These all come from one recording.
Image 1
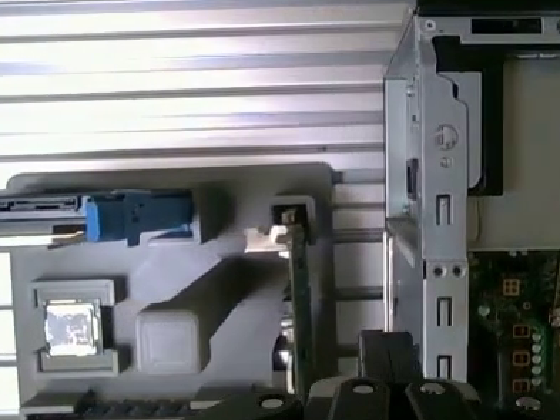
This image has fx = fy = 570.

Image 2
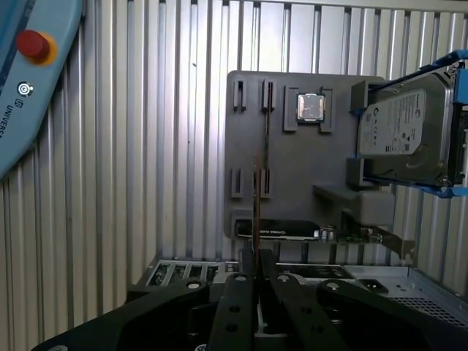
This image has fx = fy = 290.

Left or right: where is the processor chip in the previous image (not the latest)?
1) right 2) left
2
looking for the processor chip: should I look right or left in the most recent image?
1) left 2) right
2
